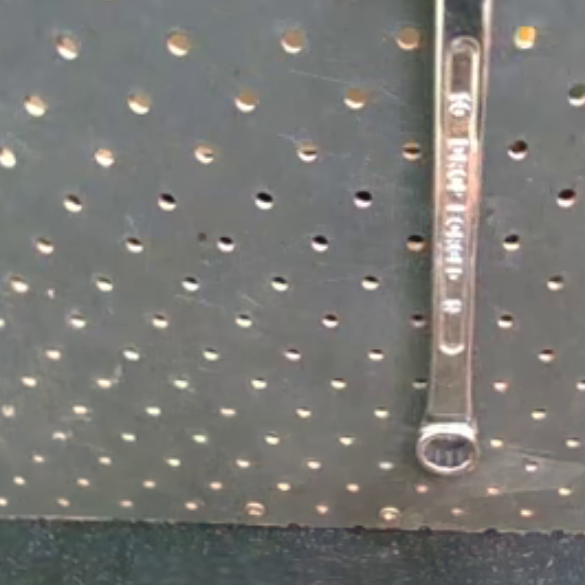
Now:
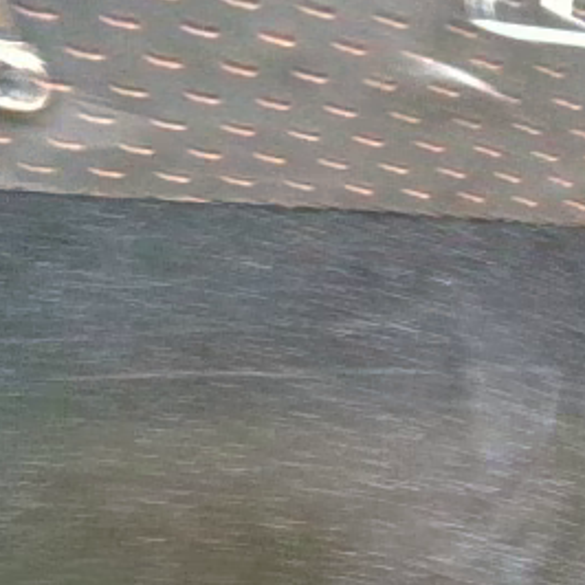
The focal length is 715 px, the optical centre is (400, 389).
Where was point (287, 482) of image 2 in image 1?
out of view
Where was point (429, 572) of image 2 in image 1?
out of view
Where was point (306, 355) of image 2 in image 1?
out of view
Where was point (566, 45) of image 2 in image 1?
out of view
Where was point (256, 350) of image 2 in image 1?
out of view
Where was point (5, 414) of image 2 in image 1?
out of view
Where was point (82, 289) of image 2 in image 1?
out of view
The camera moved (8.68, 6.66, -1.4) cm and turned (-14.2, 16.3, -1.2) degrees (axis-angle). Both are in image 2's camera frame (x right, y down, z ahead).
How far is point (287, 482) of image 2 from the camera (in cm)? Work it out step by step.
Match in image 1: out of view, so can't triangulate
Estimated depth ≈ 26.8 cm
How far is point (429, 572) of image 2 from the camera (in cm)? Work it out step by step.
Match in image 1: out of view, so can't triangulate
Estimated depth ≈ 26.7 cm
